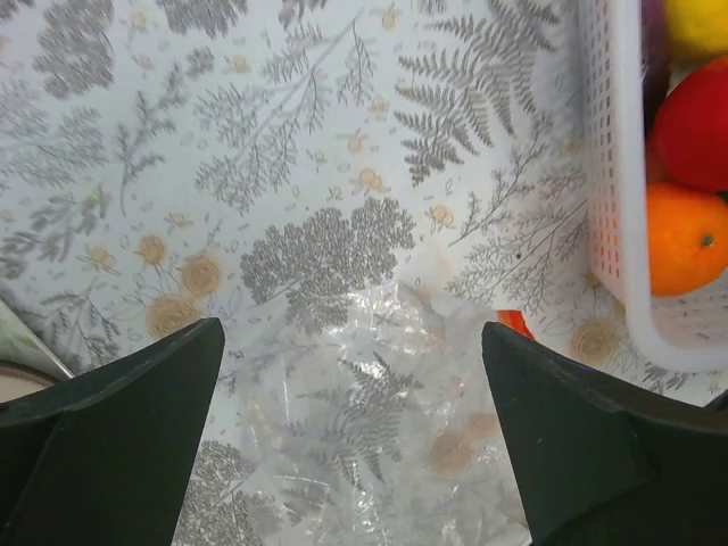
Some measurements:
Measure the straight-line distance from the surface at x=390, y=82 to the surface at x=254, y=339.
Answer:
about 212 mm
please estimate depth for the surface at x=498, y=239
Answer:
about 336 mm
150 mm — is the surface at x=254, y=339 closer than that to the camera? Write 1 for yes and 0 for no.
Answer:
0
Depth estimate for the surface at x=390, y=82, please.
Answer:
about 315 mm
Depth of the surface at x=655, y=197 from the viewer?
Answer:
about 278 mm
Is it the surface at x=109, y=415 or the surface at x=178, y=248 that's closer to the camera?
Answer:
the surface at x=109, y=415
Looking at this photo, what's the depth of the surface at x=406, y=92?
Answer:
about 317 mm
